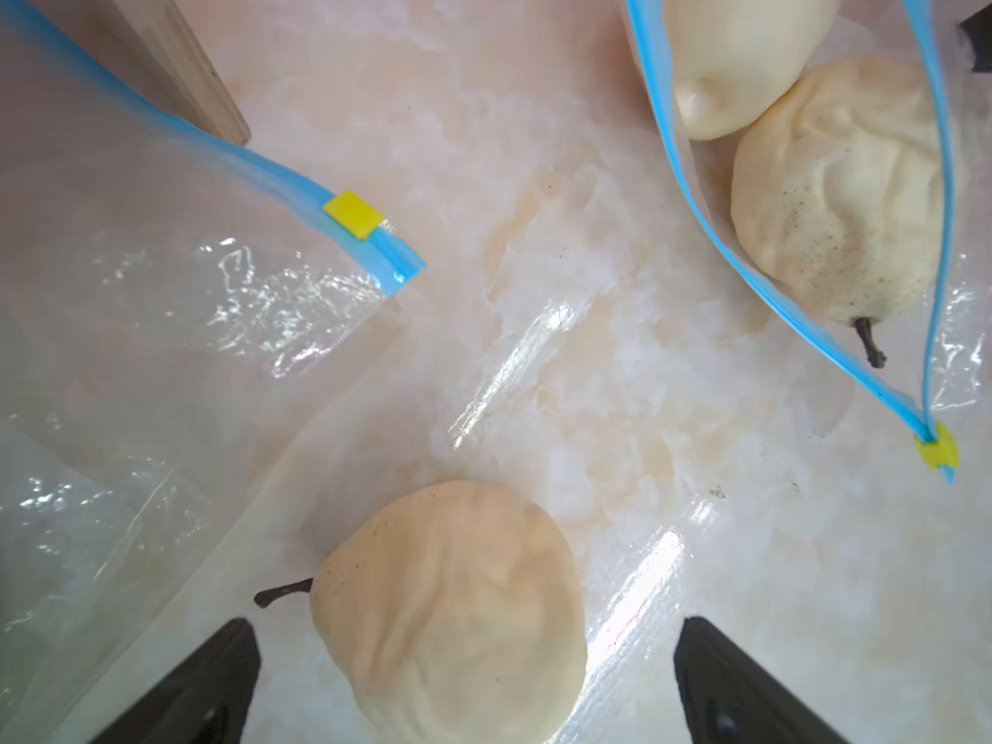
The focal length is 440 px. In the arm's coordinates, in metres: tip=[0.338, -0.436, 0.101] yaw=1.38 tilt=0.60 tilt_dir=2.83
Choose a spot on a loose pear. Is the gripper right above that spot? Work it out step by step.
Loose pear: pixel (449, 658)
Where the gripper would land: (464, 603)
Gap right in the image: about -0.004 m
Gap up in the image: about -0.013 m
Image right, in the arm's axes = (cos(yaw), sin(yaw)) = (cos(1.38), sin(1.38)) = (0.190, 0.982)
Image up, in the arm's axes = (-sin(yaw), cos(yaw)) = (-0.982, 0.190)
Move = gap right * image right + gap up * image up = -0.004 * (0.190, 0.982) + (-0.013) * (-0.982, 0.190) = (0.012, -0.006) m
Goal = tip + move = (0.338, -0.436) + (0.012, -0.006) = (0.350, -0.442) m
Length of the move = sqrt(0.012^2 + (-0.006)^2) = 0.013 m
Lined up (within 0.02 m)? 0.013 < 0.02, so yes
